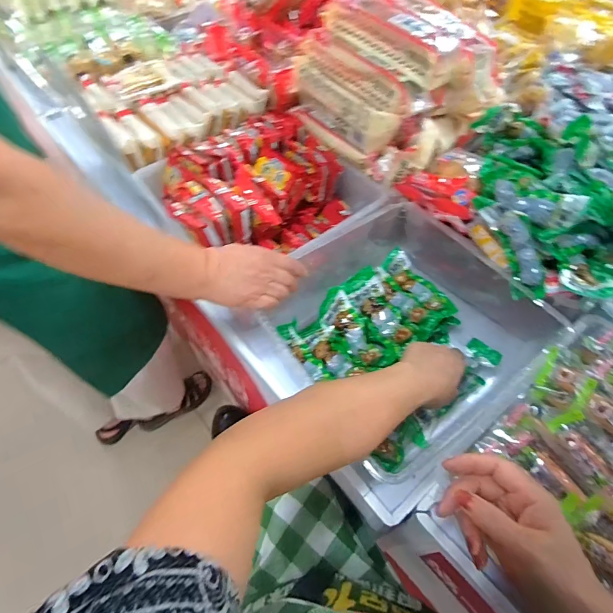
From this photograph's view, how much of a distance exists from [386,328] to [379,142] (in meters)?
0.280

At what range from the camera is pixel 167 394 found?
1121 mm

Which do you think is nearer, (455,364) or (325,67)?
(455,364)

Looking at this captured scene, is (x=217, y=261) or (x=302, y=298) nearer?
(x=217, y=261)

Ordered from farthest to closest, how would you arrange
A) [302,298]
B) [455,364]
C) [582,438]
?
1. [302,298]
2. [455,364]
3. [582,438]

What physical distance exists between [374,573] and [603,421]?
1.085ft

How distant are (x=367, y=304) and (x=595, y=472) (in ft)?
1.098

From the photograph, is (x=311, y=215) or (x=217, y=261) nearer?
(x=217, y=261)

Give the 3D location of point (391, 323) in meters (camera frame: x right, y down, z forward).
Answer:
(0.123, 0.024, 0.563)

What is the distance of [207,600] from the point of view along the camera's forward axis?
0.203 m

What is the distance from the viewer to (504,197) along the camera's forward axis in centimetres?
48.6

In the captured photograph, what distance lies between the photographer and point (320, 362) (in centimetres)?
56.3

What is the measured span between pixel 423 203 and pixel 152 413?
922 mm

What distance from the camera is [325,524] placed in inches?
20.72

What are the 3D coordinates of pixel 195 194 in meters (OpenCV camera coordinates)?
(-0.156, -0.158, 0.550)

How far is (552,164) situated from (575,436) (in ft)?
1.197

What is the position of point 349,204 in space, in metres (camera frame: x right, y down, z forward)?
(0.075, -0.177, 0.673)

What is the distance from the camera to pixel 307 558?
0.512m

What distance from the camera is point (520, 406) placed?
414 mm

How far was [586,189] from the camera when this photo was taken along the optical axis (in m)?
0.464

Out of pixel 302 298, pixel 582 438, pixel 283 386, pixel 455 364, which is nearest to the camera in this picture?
pixel 582 438

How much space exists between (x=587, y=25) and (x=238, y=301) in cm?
82.9

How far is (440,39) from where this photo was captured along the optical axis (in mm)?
533
